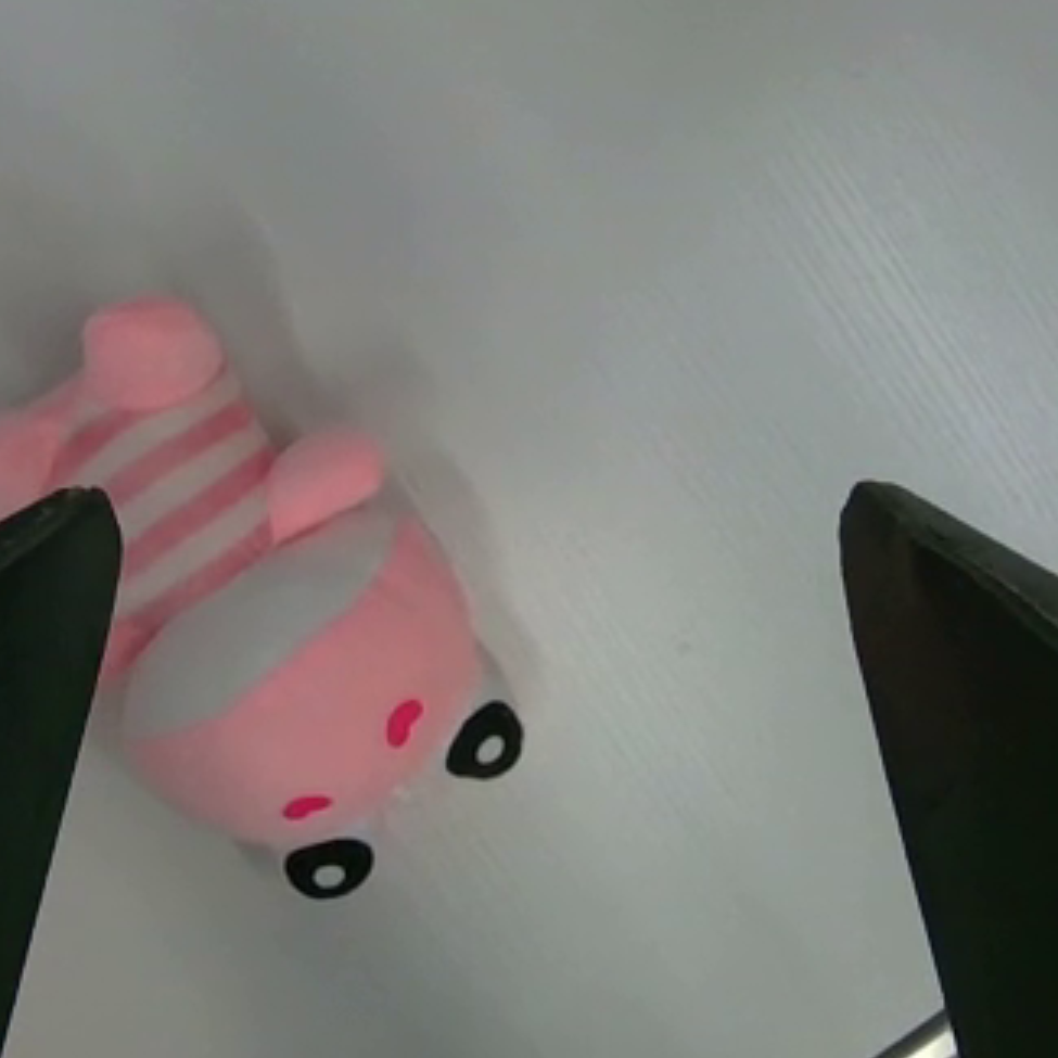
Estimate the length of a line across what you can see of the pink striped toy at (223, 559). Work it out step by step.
Physical size ≈ 16.8 cm
Opposite edges: (85, 357), (388, 801)
Apparent size = √((388 − 85)² + (801 − 357)²) = 538 px
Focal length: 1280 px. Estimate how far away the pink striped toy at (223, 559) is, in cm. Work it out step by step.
Distance from the camera = focal length × physical size / apparent size = 1280 × 16.8 / 538 = 40.0 cm
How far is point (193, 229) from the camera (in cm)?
45.7
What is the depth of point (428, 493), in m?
0.460
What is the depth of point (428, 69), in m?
0.459
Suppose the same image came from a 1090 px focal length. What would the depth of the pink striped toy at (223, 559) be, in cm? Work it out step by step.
Distance from the camera = focal length × physical size / apparent size = 1090 × 16.8 / 538 = 34.0 cm
